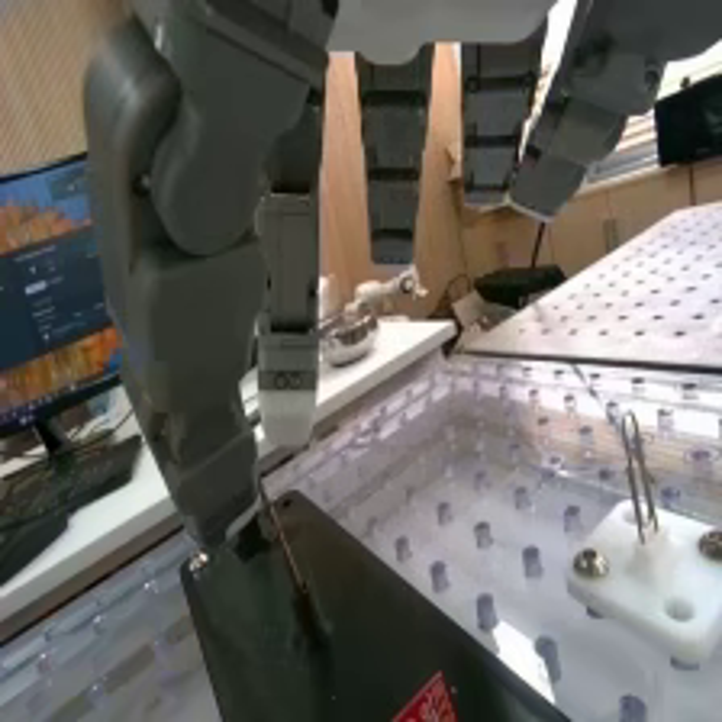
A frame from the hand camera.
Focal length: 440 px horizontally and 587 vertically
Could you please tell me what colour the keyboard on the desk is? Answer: The keyboard on the desk is black.
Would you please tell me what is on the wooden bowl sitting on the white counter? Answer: The bowl on the white counter is actually shiny metal rather than wooden.
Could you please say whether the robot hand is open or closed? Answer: The hand is partly open, with several fingers extended while the thumb and a nearby finger are down by the dark plate.
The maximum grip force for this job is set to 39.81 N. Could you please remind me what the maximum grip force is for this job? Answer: The maximum grip force for this job is 39.81 N.
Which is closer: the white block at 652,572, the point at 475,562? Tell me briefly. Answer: I'd say the white block at 652,572.
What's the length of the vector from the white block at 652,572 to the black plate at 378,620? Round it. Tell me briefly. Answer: That's roughly 0.09 meters.
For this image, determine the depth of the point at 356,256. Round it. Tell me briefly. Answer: Approximately 3.02 meters.
